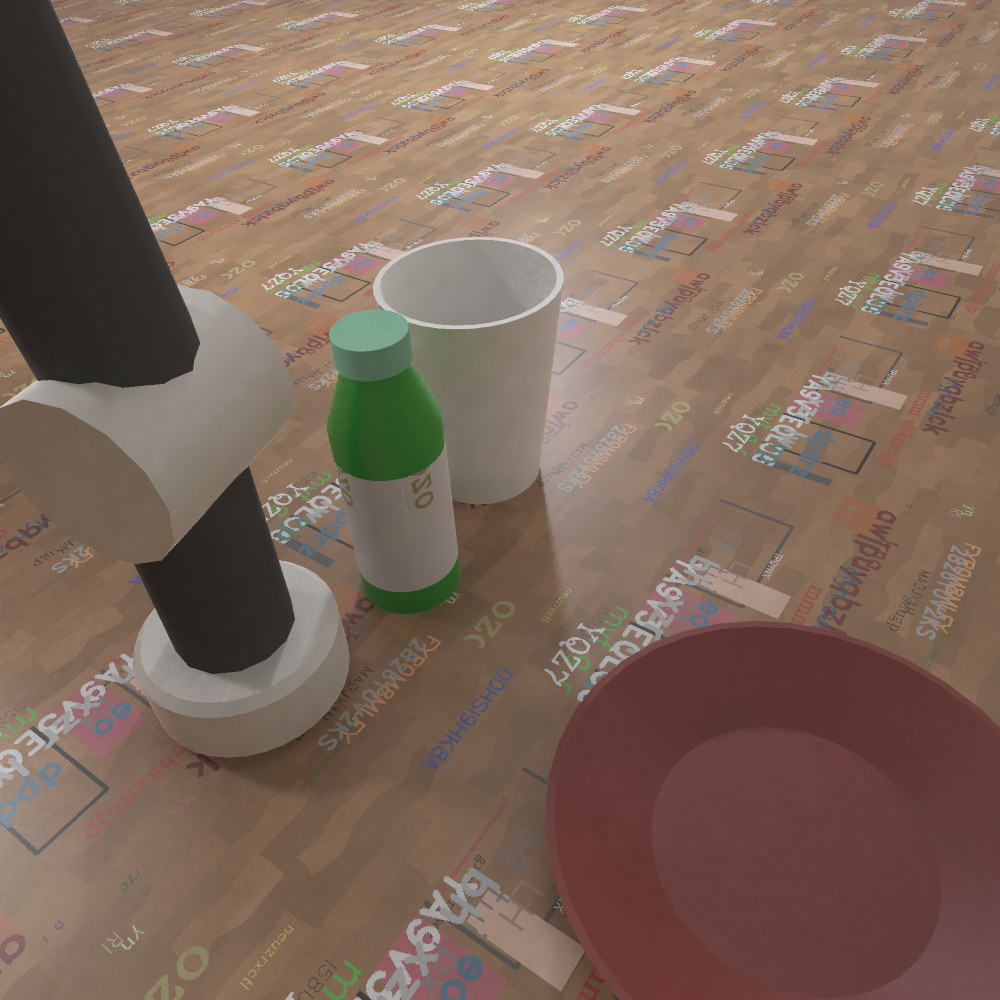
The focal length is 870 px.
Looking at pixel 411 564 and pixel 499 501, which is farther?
pixel 499 501

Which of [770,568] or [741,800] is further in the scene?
[770,568]

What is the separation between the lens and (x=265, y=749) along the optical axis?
34.2 centimetres

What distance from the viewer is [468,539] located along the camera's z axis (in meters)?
0.432

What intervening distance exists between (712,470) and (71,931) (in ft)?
1.144

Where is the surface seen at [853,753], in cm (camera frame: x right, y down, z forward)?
(13.4, 9.6, 33.0)

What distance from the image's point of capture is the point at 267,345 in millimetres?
286

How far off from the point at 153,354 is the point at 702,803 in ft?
0.792

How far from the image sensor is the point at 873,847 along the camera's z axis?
0.992 ft

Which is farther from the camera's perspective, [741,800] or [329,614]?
[329,614]

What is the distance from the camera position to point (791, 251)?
25.24 inches

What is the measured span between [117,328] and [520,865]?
0.221 meters

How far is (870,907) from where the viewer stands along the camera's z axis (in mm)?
287

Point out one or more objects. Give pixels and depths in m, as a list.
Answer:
- bottle (391, 465): 0.339 m

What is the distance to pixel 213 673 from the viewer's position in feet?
1.095

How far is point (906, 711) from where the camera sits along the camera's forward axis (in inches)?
12.95

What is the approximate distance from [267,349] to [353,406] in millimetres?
51

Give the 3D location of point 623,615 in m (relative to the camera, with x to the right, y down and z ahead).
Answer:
(0.056, 0.052, 0.391)
